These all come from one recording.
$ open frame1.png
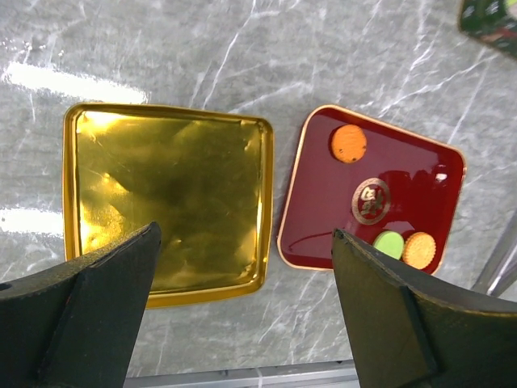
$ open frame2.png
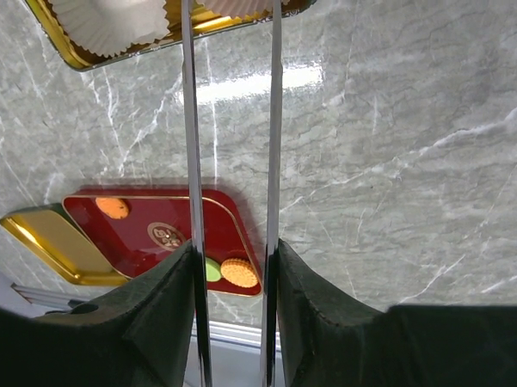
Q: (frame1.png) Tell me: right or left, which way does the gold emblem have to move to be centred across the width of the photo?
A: left
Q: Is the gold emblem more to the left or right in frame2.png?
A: left
